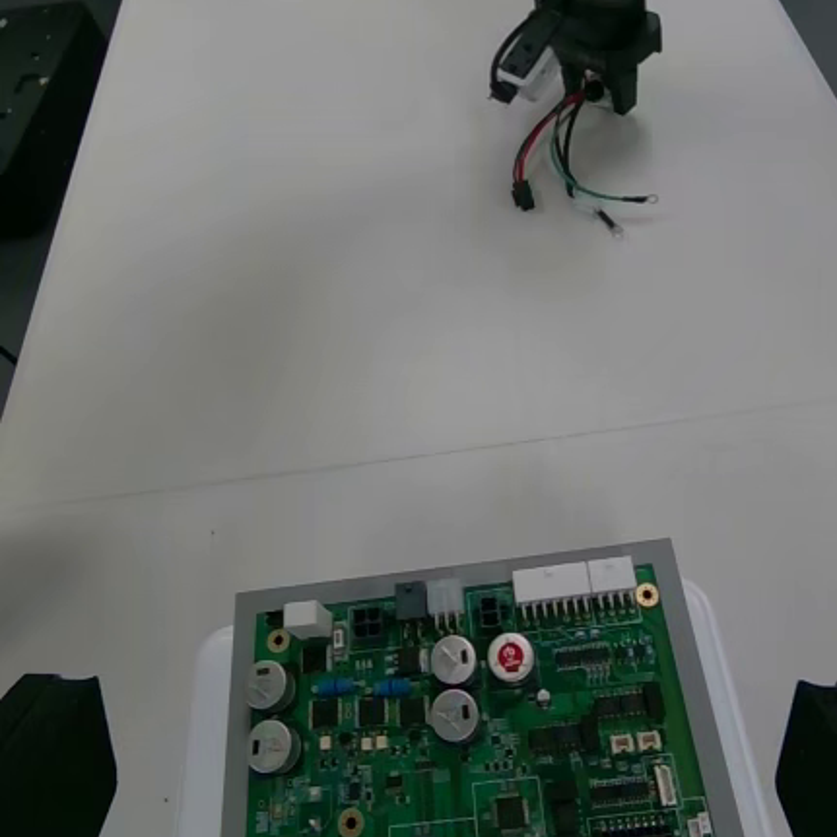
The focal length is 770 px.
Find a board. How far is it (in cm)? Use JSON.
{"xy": [573, 781], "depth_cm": 28.6}
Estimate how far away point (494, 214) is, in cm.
63.6
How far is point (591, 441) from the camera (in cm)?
50.4
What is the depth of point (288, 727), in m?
0.303
